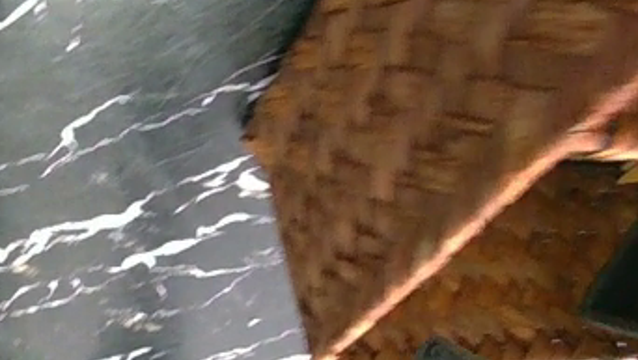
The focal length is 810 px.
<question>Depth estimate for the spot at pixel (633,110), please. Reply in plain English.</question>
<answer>The spot at pixel (633,110) sits 12.4 centimetres from the camera.</answer>
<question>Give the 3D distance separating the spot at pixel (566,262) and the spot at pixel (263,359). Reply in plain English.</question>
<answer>The real-world distance between the spot at pixel (566,262) and the spot at pixel (263,359) is approximately 20.6 centimetres.</answer>
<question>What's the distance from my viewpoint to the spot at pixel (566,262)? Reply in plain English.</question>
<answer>From where the picture was taken, the spot at pixel (566,262) is about 27.4 centimetres away.</answer>
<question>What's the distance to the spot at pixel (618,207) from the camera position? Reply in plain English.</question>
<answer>The distance from the camera to the spot at pixel (618,207) is 30.1 centimetres.</answer>
